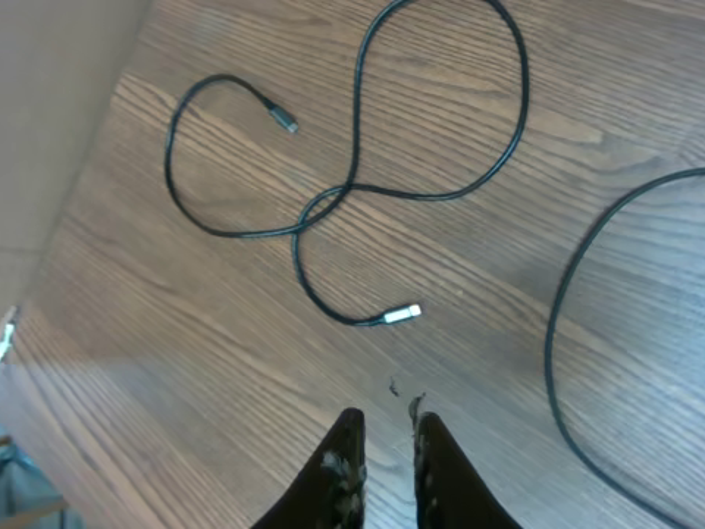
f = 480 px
- Let me know the depth of the point at <325, 468>. [millimetres]
- 69 mm
- Let me know the depth of the point at <350, 110>. [millimetres]
- 404 mm
- Let me know the depth of the point at <197, 492>. [millimetres]
- 448 mm
